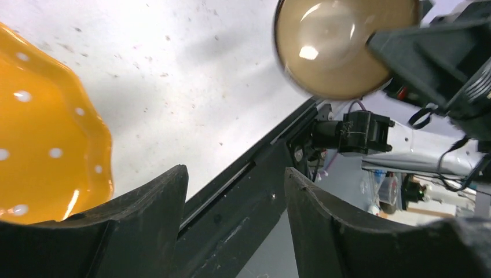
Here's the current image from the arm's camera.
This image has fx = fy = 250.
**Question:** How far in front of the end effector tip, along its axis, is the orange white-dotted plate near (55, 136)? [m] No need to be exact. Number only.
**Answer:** 0.04

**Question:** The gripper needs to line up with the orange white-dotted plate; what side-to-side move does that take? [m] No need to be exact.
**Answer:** 0.14 to the left

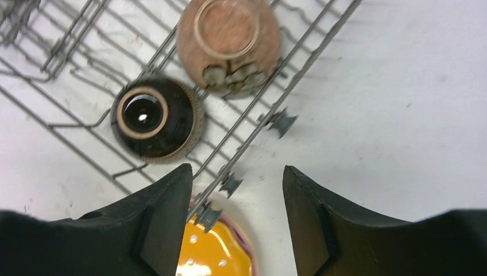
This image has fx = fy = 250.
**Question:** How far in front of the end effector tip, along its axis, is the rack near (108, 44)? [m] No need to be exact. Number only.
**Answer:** 0.23

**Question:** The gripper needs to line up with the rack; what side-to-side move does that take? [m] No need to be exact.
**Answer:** 0.18 to the left

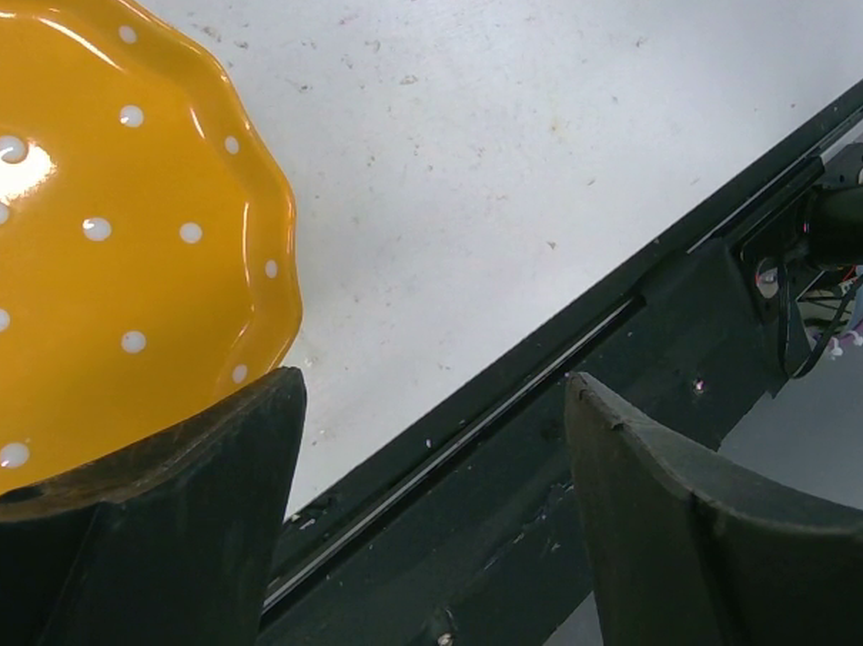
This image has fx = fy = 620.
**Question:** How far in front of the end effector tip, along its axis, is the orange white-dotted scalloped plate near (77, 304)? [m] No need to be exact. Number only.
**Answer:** 0.05

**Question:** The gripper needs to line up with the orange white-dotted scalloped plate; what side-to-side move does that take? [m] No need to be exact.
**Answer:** 0.12 to the left

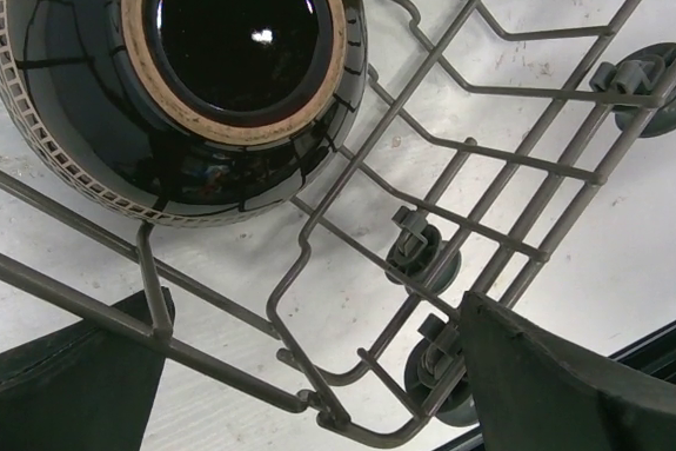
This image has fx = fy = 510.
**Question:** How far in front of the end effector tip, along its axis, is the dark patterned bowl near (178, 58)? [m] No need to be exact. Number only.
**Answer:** 0.02

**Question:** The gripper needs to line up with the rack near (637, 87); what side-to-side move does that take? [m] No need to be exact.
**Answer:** 0.10 to the right

